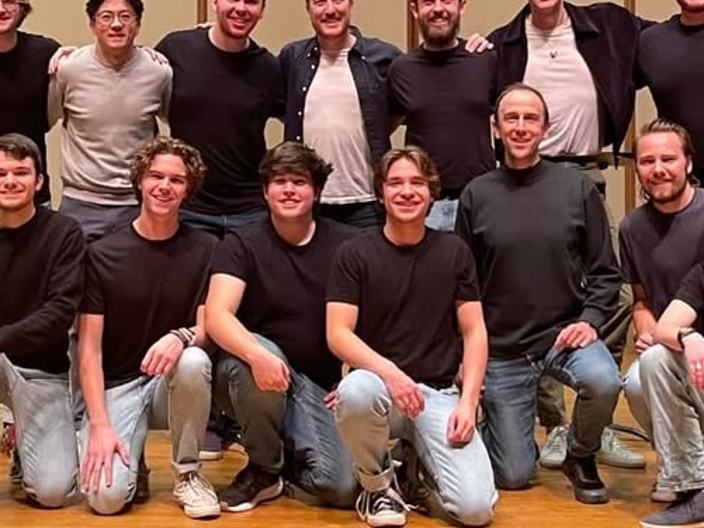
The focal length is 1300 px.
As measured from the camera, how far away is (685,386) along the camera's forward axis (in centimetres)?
334

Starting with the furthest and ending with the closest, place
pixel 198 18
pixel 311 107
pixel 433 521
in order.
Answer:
pixel 198 18
pixel 311 107
pixel 433 521

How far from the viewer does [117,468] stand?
10.9 feet

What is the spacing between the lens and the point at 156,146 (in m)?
3.43

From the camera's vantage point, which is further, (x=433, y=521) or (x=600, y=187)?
(x=600, y=187)

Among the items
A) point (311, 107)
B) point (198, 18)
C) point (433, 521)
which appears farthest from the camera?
point (198, 18)

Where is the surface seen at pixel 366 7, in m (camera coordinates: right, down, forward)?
(0.07, -1.24, 6.23)

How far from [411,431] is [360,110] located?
1080 millimetres

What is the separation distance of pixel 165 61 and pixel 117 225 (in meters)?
0.54

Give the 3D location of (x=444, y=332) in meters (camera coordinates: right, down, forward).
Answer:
(0.24, 0.18, 3.46)

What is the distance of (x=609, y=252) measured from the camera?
3.75 metres

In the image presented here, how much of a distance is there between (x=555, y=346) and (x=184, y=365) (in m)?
1.04

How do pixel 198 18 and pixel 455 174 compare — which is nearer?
pixel 455 174

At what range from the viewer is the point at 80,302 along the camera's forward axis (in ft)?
11.2

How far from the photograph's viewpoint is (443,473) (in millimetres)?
3299

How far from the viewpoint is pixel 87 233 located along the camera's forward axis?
12.9ft

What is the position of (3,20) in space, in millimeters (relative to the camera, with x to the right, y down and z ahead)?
(-1055, -737, 3868)

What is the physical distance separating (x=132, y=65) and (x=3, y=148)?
762 mm

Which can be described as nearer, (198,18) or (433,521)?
(433,521)

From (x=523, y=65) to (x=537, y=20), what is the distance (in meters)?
0.16

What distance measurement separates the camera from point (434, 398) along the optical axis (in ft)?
11.2

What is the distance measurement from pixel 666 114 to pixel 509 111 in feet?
2.14

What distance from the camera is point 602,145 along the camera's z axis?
411cm
